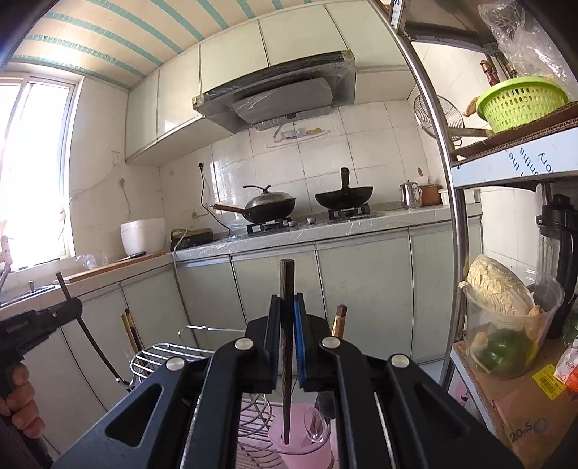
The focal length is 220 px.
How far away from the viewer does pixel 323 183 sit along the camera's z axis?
1.376m

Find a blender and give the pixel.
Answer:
[560, 253]

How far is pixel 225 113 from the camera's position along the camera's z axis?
3.931 ft

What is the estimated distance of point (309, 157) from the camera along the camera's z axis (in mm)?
1369

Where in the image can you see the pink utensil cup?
[307,447]

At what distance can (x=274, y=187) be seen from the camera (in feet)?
4.783

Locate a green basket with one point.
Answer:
(520, 101)

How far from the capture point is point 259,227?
4.122ft

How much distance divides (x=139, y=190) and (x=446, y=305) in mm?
2116

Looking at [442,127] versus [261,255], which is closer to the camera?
[442,127]

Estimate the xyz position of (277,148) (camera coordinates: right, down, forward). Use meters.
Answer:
(-0.069, -0.655, 1.409)

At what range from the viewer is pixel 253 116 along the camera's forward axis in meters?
1.258

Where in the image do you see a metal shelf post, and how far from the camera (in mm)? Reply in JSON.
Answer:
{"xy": [458, 218], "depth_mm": 343}

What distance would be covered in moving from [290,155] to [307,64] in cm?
66.1

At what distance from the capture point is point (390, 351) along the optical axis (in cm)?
88.4

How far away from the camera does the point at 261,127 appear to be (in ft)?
4.559

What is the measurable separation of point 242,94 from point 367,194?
868mm

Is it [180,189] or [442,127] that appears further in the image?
[180,189]

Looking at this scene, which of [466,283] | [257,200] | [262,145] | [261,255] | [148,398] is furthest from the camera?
[262,145]

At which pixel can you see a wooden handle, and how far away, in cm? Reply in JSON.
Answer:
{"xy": [340, 321], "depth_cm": 16.9}

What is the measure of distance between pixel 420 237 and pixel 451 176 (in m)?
0.501

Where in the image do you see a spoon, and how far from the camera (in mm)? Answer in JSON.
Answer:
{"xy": [314, 428], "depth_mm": 154}

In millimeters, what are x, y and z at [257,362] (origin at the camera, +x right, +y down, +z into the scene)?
(-12, 44, 75)
